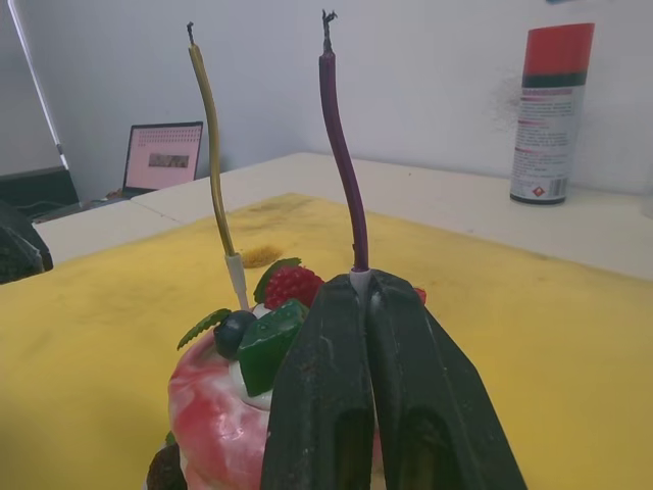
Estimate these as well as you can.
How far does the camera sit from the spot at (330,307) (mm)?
78 millimeters or so.

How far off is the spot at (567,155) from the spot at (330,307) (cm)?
Straight line: 46.5 centimeters.

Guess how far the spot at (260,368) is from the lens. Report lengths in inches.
Roughly 4.3 inches.

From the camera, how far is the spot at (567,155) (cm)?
Around 44.0 centimeters.

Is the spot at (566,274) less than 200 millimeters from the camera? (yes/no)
No.

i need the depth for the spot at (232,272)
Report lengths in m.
Looks like 0.142 meters.

